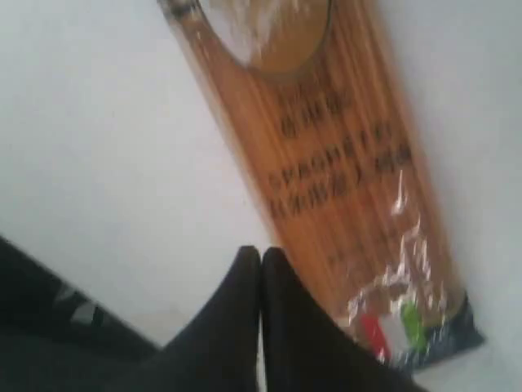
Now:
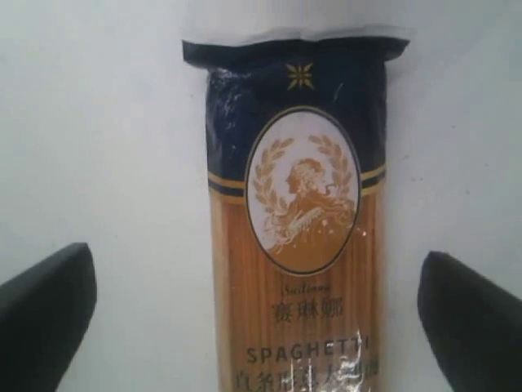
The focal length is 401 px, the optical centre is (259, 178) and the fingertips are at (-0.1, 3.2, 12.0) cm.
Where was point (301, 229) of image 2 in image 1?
[272, 19]
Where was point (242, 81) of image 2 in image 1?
out of view
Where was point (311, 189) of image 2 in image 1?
out of view
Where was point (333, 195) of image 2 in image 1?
out of view
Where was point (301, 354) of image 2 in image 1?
[322, 162]
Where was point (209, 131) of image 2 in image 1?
out of view
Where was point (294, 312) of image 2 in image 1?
[301, 120]
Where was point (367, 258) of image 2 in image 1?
[361, 27]
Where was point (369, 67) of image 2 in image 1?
out of view
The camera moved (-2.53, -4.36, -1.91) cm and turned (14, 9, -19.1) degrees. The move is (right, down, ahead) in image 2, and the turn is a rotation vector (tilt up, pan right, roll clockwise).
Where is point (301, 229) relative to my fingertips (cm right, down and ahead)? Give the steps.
In image 1: (272, 19)
Lens distortion: small
Without the rotation = (272, 19) rotated by (-14, -9, 19.1) degrees = (243, 125)
Shift in y = 125 - 229 = -104 px
Pixels from centre = 125 - 178 = -53 px
Depth = (focal length · move down - pixels from centre · move ahead) / shift = (401 · (-4.36) - (-53) · (-1.91)) / (-104) = (-1748.36 - 101.23) / (-104) = -1849.59 / (-104) = 17.8 cm
Right of the camera = (x - centre x) · depth / focal length = (301 - 259) · 17.8 / 401 = 1.9 cm
Down from the camera = (y - centre y) · depth / focal length = (229 - 178) · 17.8 / 401 = 2.3 cm
Offset = (right, down, depth) - fingertips = (1.9, 2.3, 17.8) - (-0.1, 3.2, 12.0) = (2.0, -0.9, 5.8) cm
Between the fingers? no
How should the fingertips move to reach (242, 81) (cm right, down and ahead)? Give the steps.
In image 1: out of view, so can't triangulate
Estimated depth ≈ 18.2 cm
Right of the camera = (x - centre x) · depth / focal length = (242 - 259) · 18.2 / 401 = -0.8 cm
Down from the camera = (y - centre y) · depth / focal length = (81 - 178) · 18.2 / 401 = -4.4 cm
Offset = (right, down, depth) - fingertips = (-0.8, -4.4, 18.2) - (-0.1, 3.2, 12.0) = (-0.7, -7.6, 6.2) cm
Between the fingers? no
